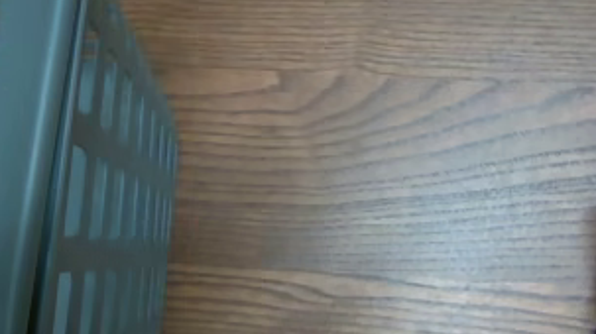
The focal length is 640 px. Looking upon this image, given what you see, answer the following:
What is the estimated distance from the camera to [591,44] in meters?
0.39

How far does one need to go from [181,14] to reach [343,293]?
20.0 cm

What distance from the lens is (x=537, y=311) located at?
367 mm

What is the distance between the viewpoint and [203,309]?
1.233ft

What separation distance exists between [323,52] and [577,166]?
0.536 feet

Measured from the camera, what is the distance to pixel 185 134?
0.39m

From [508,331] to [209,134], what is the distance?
0.688ft

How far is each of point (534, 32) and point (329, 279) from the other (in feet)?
0.63

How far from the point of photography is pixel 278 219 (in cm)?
38.2

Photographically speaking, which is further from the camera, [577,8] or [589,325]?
[577,8]

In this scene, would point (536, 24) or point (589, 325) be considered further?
point (536, 24)

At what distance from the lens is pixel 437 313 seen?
1.212 feet

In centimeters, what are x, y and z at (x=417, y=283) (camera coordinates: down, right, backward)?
(6.8, 6.9, -37.3)

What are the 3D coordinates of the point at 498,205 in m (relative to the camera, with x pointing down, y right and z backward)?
(0.023, 0.116, -0.377)

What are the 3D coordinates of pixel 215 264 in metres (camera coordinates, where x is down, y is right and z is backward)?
(0.059, -0.050, -0.380)

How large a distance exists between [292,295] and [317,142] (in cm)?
9.3

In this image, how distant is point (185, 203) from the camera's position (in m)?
0.39

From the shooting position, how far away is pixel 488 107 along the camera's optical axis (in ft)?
1.27

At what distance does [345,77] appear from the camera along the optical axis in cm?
39.4

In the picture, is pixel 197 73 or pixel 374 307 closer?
pixel 374 307

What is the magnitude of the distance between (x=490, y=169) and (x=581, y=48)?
9.1cm
